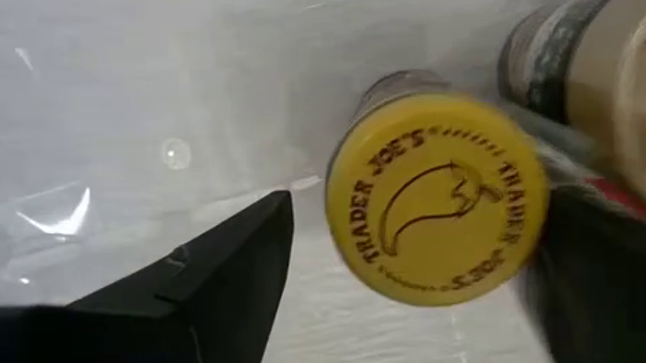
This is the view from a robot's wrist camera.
To move the yellow-lidded jar near (437, 216) off the picture by the shortest route, should it be slid left or right?
[1] left [2] right

2

If I poke the yellow-lidded jar near (437, 216) on its left side, will it slide toward the centre of the photo?
[1] yes [2] no

2

